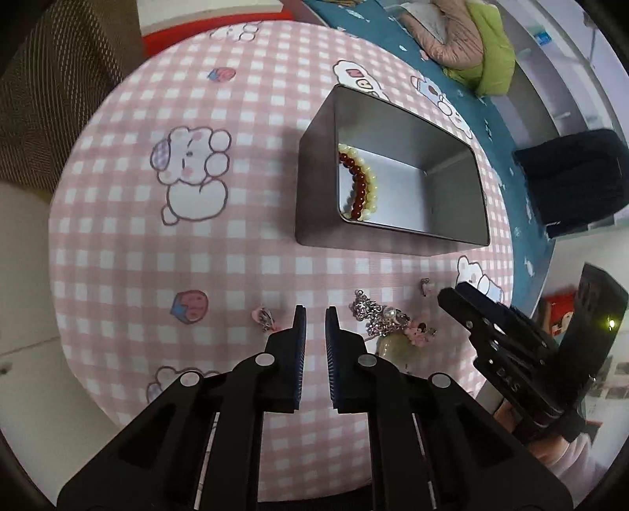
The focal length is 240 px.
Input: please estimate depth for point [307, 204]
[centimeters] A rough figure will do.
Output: 15
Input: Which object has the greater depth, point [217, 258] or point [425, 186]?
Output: point [425, 186]
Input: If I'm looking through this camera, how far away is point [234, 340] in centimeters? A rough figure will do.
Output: 15
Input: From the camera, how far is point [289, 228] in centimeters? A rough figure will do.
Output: 17
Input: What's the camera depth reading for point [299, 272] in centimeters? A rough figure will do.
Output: 17
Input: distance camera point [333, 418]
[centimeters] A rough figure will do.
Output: 16
